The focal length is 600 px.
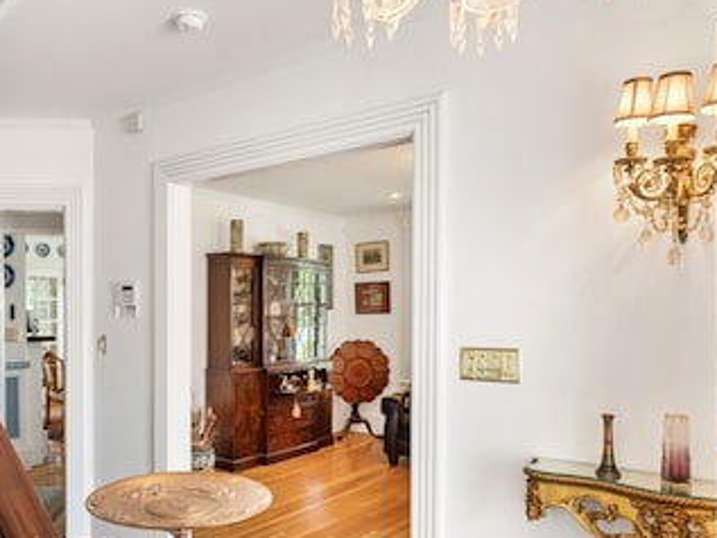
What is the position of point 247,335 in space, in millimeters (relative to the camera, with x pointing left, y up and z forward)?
(1033, -605, 5318)

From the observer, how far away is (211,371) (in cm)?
515

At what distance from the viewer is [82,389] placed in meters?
3.33

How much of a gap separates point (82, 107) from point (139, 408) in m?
1.73

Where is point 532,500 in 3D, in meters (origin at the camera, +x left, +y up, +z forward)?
(-0.52, -0.74, 2.04)

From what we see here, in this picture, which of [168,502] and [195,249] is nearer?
[168,502]

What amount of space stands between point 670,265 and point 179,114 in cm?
230

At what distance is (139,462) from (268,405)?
218cm

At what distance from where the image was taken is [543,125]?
2.18 meters

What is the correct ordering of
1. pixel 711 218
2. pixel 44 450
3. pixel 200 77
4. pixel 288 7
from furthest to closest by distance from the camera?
pixel 44 450
pixel 200 77
pixel 288 7
pixel 711 218

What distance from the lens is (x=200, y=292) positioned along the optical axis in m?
5.27

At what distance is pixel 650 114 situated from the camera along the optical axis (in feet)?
6.08

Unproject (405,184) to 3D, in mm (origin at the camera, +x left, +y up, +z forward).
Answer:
(-338, 711, 5307)

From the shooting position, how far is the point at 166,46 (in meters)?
2.49

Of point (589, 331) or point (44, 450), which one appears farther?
point (44, 450)

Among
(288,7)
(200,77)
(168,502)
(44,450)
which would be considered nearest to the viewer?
(168,502)

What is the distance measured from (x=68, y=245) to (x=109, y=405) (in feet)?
3.27

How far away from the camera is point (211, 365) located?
5181 millimetres

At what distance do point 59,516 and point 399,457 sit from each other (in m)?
2.96

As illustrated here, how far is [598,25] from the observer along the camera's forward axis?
211 cm

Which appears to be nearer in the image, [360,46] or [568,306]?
[568,306]

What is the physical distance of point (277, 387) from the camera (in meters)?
5.44

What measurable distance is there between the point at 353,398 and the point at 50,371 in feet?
10.5
